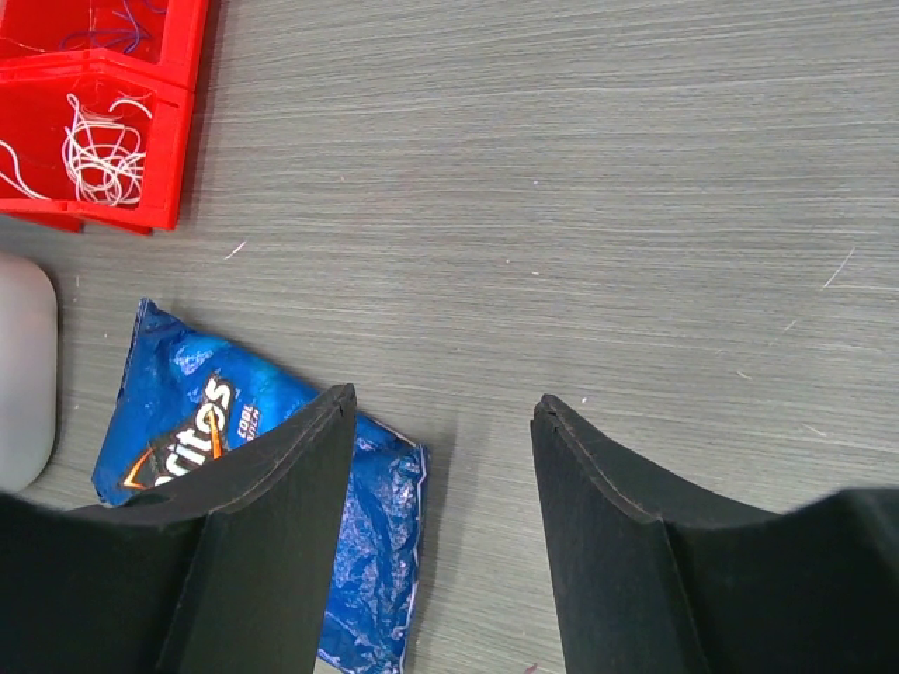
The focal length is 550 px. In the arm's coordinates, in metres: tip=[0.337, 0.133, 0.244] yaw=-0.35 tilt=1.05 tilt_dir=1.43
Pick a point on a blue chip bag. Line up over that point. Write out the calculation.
Blue chip bag: at (198, 396)
Where the gripper would land: (566, 409)
Offset right in the image ~ -0.280 m
Offset up in the image ~ 0.009 m
Image right, in the arm's axes = (cos(yaw), sin(yaw)) = (cos(-0.35), sin(-0.35)) = (0.939, -0.343)
Image up, in the arm's axes = (-sin(yaw), cos(yaw)) = (0.343, 0.939)
Move = offset right * image right + offset up * image up = -0.280 * (0.939, -0.343) + 0.009 * (0.343, 0.939) = (-0.260, 0.104) m
New position = tip + move = (0.337, 0.133) + (-0.260, 0.104) = (0.077, 0.237) m
Distance to move = sqrt((-0.260)**2 + 0.104**2) = 0.280 m
Lined up before the move (within 0.02 m)? 0.280 >= 0.02, so no
